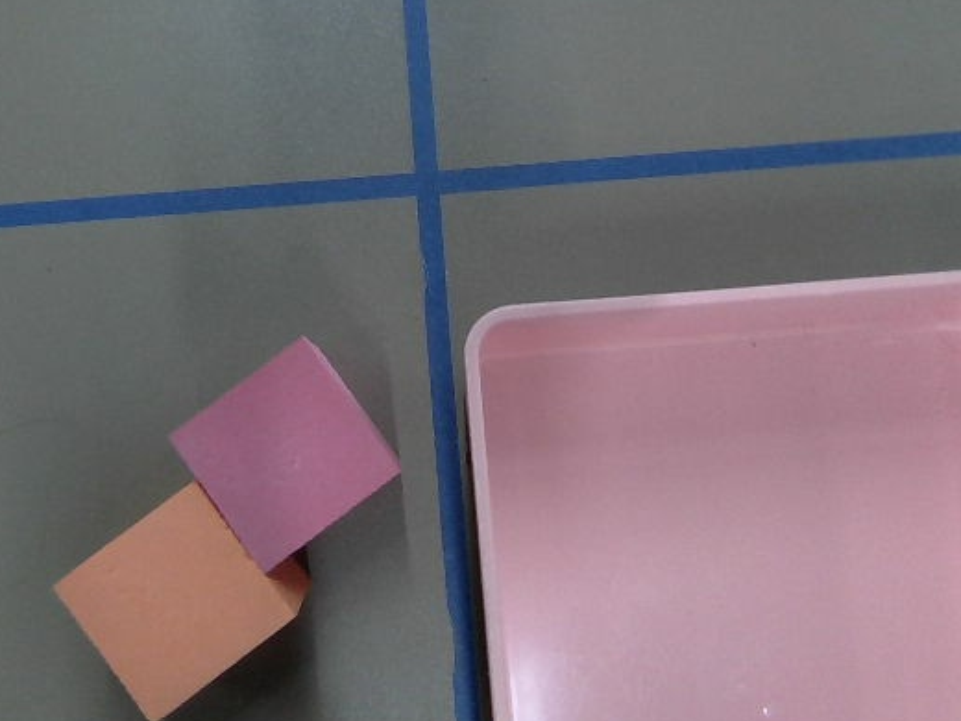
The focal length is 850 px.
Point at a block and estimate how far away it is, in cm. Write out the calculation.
Pixel: (287, 452)
Opposite edges: (216, 505), (356, 401)
Size in the image = √((356 - 216)² + (505 - 401)²) = 174 px
Physical size ≈ 5.9 cm
Depth = focal length × physical size / size in the image = 850 × 5.9 / 174 = 28.8 cm
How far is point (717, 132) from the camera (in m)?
0.367
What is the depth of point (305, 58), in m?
0.372
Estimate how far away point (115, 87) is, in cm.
37.2
